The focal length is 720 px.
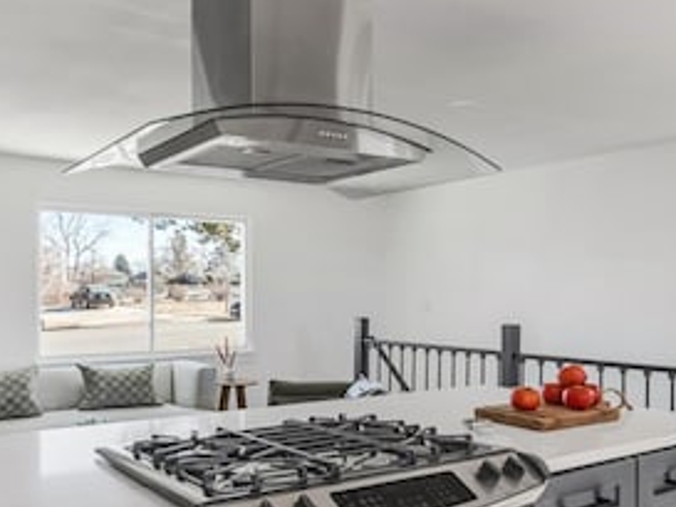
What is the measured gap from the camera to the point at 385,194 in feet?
24.6

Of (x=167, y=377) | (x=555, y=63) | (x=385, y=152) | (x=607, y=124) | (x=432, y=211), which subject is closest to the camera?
(x=385, y=152)

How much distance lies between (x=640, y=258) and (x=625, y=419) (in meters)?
3.29

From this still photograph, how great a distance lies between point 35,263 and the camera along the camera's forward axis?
18.0 ft

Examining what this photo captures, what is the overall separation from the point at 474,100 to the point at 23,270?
3553 millimetres

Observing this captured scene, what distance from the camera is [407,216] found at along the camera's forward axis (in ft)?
24.1

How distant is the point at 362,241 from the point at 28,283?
3.41 meters

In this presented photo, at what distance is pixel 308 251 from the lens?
7102 millimetres

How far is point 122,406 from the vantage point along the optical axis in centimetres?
525

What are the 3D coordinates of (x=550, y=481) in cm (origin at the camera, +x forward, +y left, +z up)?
(181, -52, -57)

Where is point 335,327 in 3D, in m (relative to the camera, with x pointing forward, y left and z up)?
(7.25, 0.05, -0.76)

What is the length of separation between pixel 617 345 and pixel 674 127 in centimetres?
161

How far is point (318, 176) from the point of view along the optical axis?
225 centimetres

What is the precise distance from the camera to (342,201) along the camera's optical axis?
7417 millimetres

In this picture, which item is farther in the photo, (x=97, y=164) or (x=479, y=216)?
(x=479, y=216)

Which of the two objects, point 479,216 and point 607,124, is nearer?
point 607,124

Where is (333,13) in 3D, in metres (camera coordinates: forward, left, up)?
(1.92, 0.02, 0.62)

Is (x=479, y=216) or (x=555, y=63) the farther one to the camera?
(x=479, y=216)

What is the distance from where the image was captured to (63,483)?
1.47 meters

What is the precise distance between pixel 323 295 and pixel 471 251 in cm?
151

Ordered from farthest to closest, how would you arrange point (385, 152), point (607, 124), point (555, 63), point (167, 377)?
point (167, 377) > point (607, 124) > point (555, 63) > point (385, 152)

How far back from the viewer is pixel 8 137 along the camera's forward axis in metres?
4.83

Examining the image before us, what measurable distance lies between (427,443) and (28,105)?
335 centimetres
